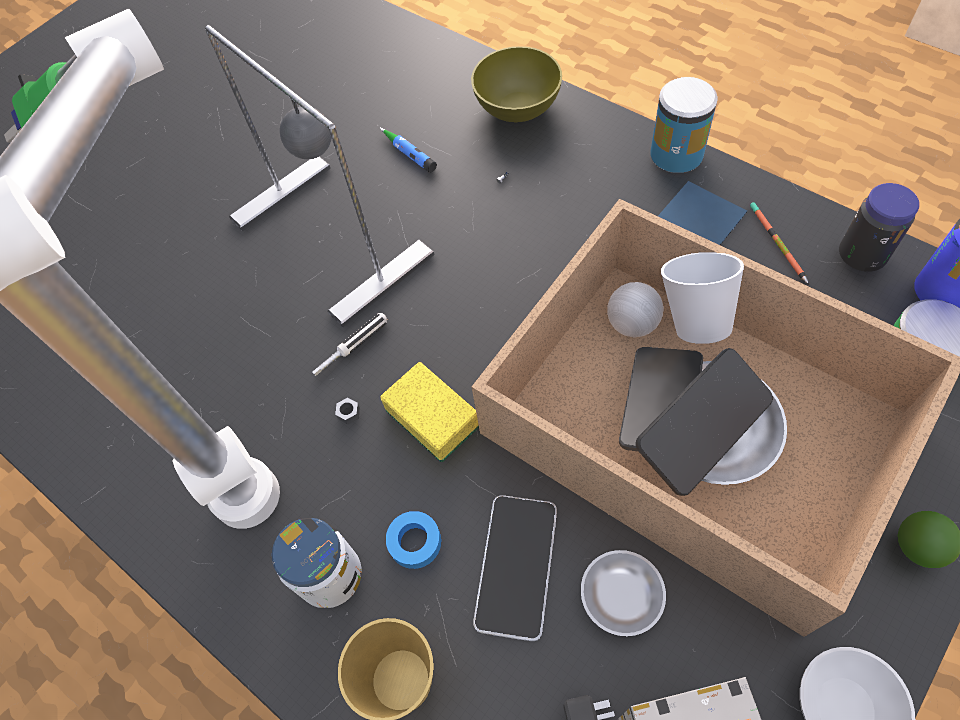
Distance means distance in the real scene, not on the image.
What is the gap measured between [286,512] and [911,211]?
0.80 m

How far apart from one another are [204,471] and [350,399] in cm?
21.3

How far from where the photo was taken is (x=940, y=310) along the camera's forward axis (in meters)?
0.89

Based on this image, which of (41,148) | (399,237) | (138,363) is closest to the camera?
(41,148)

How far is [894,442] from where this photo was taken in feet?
2.69

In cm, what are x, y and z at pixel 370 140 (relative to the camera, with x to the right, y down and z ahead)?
(-16.5, -33.1, 114.9)

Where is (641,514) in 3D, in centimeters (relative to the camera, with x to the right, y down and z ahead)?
(16.5, 15.8, 77.8)

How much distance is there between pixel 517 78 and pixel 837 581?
0.84 m

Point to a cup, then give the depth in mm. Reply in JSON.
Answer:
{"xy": [705, 301], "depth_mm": 804}

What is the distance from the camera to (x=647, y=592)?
2.596ft

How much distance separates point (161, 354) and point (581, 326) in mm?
542

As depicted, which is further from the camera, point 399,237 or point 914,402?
point 399,237

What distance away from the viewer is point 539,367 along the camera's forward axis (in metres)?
0.93

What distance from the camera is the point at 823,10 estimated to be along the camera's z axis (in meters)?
2.42

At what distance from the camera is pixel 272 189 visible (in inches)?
43.26

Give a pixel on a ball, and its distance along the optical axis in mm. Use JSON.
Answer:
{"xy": [635, 309], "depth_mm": 892}

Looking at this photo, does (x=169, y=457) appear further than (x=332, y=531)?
Yes

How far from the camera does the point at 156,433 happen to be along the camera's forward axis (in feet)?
2.20

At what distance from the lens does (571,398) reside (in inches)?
35.80
